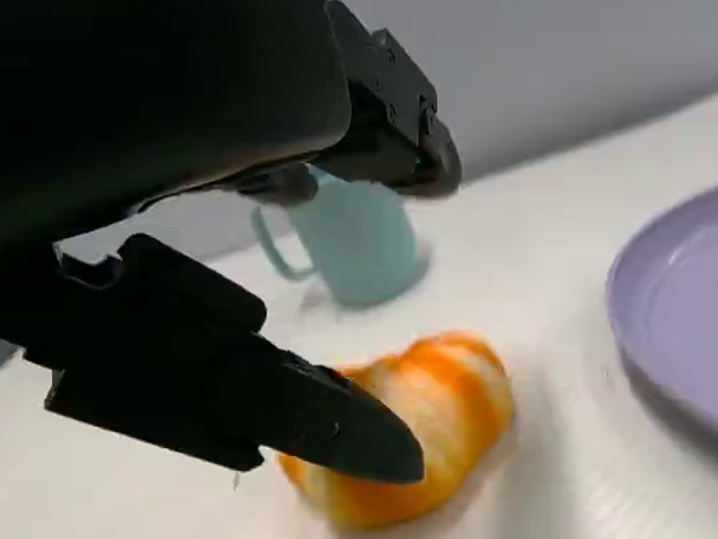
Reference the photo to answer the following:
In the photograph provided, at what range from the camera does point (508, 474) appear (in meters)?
0.183

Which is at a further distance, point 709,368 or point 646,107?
point 646,107

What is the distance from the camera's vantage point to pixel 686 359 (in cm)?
19.1

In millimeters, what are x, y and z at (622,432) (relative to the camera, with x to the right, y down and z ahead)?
(91, 57, 181)

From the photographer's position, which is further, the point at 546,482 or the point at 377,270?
the point at 377,270

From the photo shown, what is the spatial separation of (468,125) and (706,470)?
0.352 meters

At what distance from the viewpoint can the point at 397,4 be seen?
1.362ft

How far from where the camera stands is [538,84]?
428 mm

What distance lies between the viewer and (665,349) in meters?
0.199

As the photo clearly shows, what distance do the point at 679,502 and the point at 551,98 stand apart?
35.6 centimetres

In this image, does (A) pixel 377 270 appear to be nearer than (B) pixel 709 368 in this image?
No

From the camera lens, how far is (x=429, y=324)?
291mm

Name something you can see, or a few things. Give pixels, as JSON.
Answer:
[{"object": "bread", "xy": [412, 424]}]

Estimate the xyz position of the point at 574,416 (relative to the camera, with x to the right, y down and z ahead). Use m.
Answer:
(0.080, 0.055, 0.195)

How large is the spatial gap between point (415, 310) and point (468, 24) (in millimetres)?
248

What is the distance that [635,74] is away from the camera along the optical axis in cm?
40.8

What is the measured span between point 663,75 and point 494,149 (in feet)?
0.454

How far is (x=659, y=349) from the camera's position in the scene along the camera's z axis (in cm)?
20.0
